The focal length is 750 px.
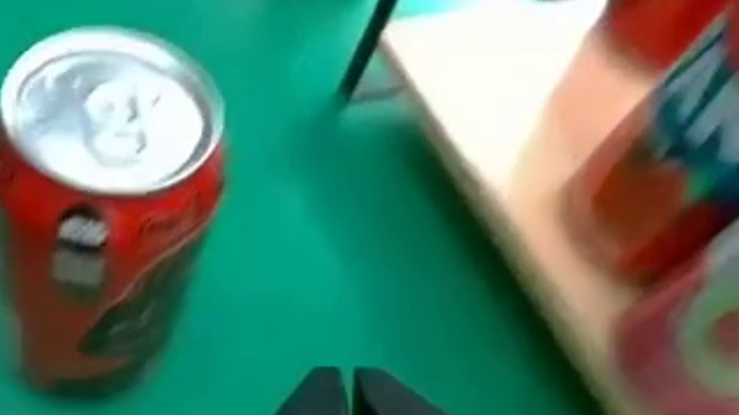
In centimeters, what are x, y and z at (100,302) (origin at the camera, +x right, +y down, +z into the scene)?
(-7.4, 2.6, 19.9)

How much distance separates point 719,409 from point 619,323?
5.2cm

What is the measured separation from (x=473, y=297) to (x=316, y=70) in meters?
0.15

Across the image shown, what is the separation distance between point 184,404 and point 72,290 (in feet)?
0.31

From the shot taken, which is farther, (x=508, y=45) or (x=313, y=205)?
(x=508, y=45)

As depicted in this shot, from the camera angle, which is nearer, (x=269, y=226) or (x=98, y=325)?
(x=98, y=325)

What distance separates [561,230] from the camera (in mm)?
334

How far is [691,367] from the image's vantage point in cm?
26.6

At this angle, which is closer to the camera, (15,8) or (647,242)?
(647,242)

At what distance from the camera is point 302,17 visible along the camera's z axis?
0.43 metres

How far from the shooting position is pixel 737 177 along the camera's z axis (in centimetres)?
27.1

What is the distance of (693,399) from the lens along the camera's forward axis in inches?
10.59

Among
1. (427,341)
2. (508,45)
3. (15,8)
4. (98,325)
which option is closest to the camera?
(98,325)

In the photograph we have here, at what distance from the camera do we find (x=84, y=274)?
0.19m

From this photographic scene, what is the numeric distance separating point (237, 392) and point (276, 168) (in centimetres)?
11.7

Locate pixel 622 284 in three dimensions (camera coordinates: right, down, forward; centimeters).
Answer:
(10.4, 3.2, 32.2)

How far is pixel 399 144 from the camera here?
39.8 centimetres

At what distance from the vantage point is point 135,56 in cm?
20.1

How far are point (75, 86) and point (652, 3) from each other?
1.032ft

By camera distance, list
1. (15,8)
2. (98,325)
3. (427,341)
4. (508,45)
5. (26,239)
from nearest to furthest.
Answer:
1. (26,239)
2. (98,325)
3. (427,341)
4. (15,8)
5. (508,45)

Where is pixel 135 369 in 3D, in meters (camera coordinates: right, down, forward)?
(-0.082, 0.057, 0.252)

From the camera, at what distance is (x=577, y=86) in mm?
401
